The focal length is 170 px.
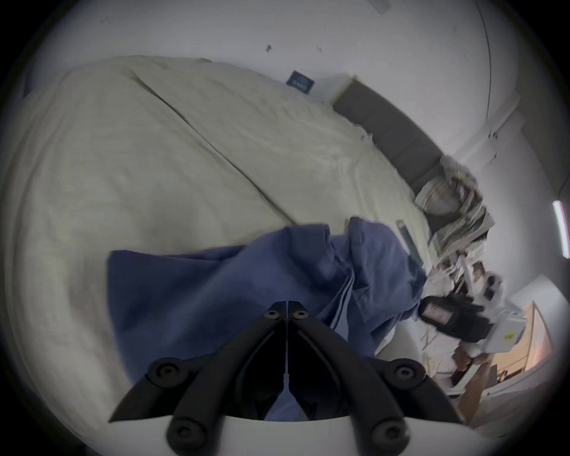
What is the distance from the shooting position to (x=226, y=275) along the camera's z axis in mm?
136

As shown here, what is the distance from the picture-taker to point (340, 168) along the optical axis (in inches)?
14.73

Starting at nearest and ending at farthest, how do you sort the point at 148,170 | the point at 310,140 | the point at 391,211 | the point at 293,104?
the point at 148,170 < the point at 310,140 < the point at 391,211 < the point at 293,104

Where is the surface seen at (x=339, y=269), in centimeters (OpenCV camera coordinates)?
(6.2, 4.7, 18.5)

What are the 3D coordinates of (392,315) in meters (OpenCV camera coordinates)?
(0.159, 0.130, 0.197)

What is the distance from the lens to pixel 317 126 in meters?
0.464

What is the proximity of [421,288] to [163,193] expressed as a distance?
0.399 m

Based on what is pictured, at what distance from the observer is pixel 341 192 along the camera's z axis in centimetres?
31.7

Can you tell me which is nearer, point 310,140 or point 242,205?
point 242,205

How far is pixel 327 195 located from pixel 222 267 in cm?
21.7

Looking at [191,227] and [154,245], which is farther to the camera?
[191,227]

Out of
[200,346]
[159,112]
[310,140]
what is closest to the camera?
[200,346]

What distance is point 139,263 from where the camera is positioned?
10.0 centimetres

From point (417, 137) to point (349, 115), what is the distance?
17.72 inches

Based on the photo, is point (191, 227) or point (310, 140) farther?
point (310, 140)

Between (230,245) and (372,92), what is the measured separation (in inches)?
45.44

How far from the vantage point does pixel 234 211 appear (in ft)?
0.562

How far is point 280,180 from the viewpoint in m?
0.236

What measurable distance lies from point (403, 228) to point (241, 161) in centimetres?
49.6

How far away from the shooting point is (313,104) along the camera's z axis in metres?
0.675

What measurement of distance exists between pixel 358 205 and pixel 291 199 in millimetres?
176

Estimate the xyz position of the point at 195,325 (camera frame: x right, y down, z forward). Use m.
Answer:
(-0.071, 0.076, 0.107)

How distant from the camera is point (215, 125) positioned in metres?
0.222
